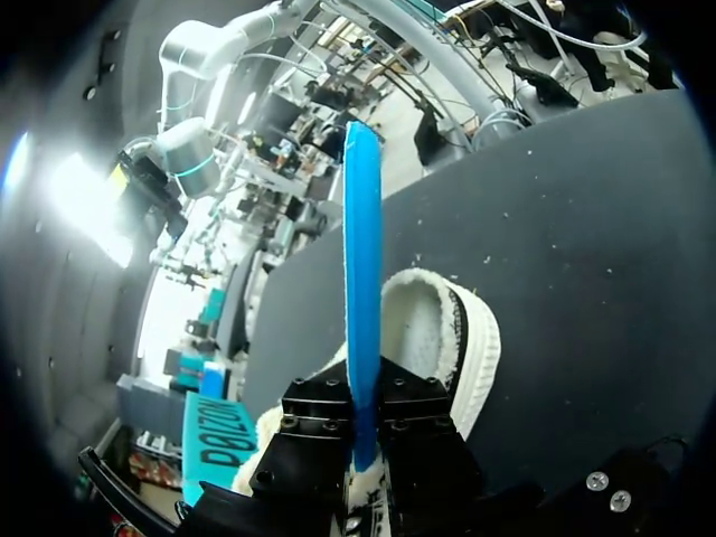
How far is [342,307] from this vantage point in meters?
0.277

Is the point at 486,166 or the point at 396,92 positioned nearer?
the point at 486,166

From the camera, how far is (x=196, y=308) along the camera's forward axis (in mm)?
3335

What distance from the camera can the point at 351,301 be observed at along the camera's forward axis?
0.074 m

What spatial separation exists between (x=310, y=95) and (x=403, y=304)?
4.034 m

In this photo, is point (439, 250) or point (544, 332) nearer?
point (544, 332)

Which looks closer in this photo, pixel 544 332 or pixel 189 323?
pixel 544 332

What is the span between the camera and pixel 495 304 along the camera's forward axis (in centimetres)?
13.6

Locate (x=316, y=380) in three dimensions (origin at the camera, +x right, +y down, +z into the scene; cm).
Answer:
(-1.9, 4.2, 8.5)

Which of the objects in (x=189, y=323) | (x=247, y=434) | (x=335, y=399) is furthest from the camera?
(x=189, y=323)

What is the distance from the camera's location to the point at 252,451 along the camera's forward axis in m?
0.271

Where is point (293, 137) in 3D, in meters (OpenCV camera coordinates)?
(-0.674, -1.312, 1.914)

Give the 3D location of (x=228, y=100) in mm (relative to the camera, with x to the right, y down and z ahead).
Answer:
(-2701, -3477, 3159)

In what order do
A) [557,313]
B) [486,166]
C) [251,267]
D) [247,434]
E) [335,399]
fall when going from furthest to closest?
[251,267] → [247,434] → [486,166] → [557,313] → [335,399]

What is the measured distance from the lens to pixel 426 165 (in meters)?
0.925

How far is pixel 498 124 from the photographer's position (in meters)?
0.656

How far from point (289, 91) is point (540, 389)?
532.2cm

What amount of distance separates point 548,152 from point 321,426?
0.226m

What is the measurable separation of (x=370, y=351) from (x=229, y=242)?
13.701 feet

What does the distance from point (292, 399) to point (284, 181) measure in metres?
2.174

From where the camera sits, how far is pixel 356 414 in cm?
7.9

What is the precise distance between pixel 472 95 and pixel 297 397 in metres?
0.973

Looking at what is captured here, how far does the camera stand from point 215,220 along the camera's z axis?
1.783 metres
